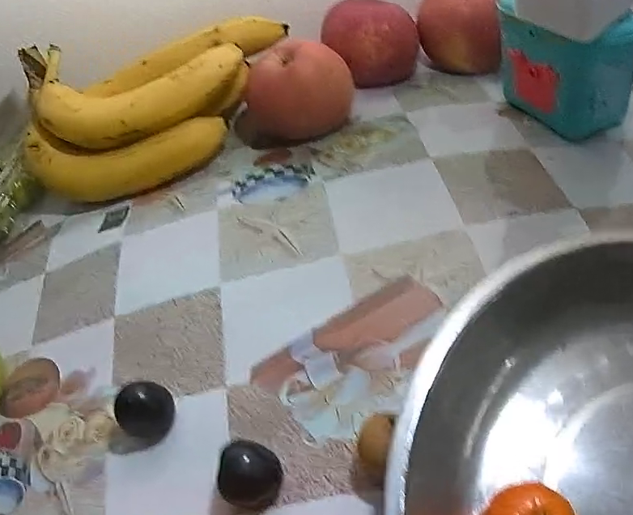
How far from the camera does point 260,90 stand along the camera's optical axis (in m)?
0.317

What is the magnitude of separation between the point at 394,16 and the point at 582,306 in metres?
0.256

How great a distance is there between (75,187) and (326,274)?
0.211 m

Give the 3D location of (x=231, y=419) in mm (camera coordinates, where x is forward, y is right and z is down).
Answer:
(214, -39, 72)

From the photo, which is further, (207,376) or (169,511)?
(207,376)

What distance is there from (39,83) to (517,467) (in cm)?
42.2

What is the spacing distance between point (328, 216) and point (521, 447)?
0.533 feet

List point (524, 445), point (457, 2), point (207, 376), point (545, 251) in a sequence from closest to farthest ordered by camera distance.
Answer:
point (524, 445)
point (545, 251)
point (207, 376)
point (457, 2)

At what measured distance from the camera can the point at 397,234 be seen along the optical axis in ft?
0.866

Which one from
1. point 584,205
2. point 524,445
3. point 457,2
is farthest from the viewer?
point 457,2

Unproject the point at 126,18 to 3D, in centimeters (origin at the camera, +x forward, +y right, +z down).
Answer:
(38.9, -16.2, -22.6)

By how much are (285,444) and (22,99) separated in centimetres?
43.3

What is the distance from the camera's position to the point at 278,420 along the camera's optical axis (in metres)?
0.208

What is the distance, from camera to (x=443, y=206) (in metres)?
0.271

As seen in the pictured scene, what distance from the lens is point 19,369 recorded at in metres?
0.267

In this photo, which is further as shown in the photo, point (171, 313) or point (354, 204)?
point (354, 204)

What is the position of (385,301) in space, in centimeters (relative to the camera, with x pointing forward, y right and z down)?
(23.7, 3.3, 2.1)

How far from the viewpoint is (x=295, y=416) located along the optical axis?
0.208 m

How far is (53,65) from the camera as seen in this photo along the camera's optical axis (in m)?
0.346

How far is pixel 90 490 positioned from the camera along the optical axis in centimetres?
20.4

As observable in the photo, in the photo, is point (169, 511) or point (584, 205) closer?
point (169, 511)

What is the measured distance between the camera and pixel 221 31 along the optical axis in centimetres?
34.8

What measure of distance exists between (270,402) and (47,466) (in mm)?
129
